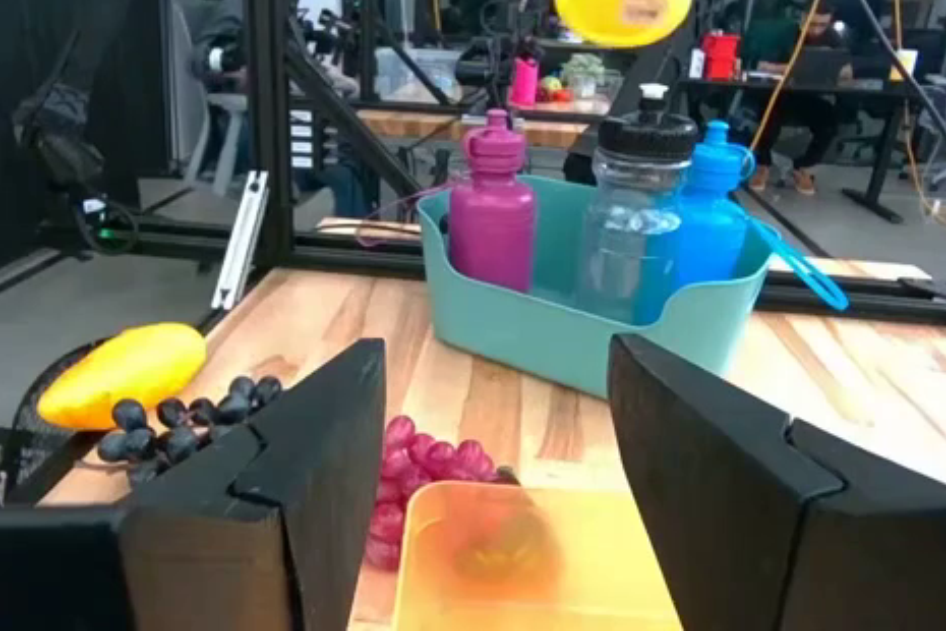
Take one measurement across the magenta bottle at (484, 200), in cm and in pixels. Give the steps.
True span: about 6.9 cm
Endpoints: (450, 200), (536, 200)
Span in the image = 536 - 450 = 86 px
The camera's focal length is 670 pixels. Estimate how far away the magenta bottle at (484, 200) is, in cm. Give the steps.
Distance from the camera = focal length * true span / span in the image = 670 * 6.9 / 86 = 53.8 cm
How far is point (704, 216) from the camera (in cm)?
49.9
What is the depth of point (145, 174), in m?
3.545
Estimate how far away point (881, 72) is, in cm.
362.3
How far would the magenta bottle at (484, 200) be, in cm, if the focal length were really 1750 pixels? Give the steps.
Distance from the camera = focal length * true span / span in the image = 1750 * 6.9 / 86 = 140.4 cm
